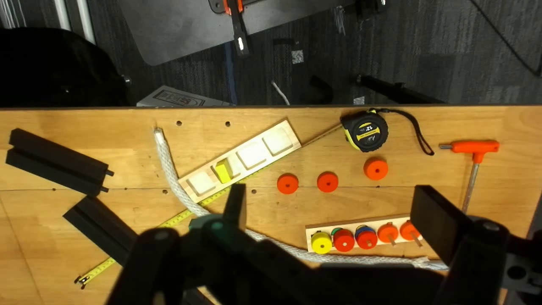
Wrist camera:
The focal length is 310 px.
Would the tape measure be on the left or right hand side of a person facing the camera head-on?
left
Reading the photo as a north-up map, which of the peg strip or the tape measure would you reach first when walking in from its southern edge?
the peg strip
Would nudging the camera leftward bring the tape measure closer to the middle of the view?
no
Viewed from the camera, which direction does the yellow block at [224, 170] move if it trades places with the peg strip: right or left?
right
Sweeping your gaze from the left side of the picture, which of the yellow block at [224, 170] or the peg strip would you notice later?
the peg strip
